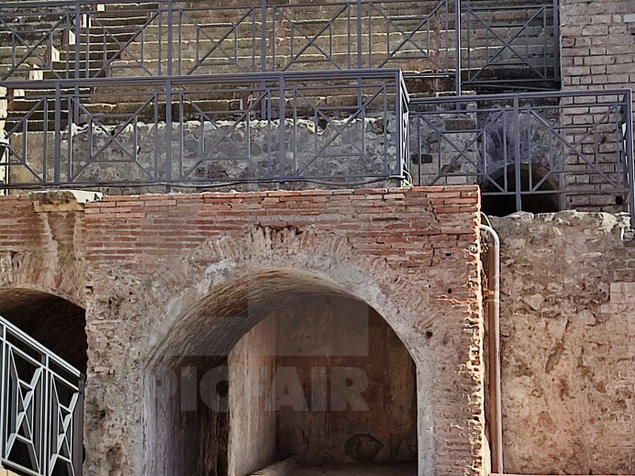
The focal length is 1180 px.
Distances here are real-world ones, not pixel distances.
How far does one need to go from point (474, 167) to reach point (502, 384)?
9.43ft

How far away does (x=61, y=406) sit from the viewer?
938 centimetres

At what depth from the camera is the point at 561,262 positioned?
9874 millimetres

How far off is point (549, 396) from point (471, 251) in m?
1.62

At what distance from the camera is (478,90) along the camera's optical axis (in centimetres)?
1325

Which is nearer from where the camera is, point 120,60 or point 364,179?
point 364,179

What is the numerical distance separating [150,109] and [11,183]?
297 centimetres

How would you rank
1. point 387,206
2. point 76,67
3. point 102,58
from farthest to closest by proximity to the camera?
point 102,58 > point 76,67 > point 387,206

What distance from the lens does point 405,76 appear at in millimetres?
13139

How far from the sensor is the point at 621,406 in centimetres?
974

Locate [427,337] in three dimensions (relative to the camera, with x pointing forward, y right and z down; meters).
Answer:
(8.97, 0.83, 0.75)

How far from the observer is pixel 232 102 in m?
13.2

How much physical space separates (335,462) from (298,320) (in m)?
2.37

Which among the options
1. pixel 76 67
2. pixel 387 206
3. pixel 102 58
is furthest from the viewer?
pixel 102 58

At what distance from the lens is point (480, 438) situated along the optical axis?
882 centimetres

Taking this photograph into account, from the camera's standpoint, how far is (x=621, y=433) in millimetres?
9723

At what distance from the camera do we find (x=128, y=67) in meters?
13.5

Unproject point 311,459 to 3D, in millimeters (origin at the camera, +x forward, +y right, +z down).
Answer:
(19185, -100, 3585)

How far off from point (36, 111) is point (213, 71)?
3091 millimetres

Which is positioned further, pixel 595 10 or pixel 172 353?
pixel 595 10

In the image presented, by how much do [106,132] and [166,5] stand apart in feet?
19.9

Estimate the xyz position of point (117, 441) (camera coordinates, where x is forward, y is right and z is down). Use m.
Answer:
(9.17, -1.56, 1.59)
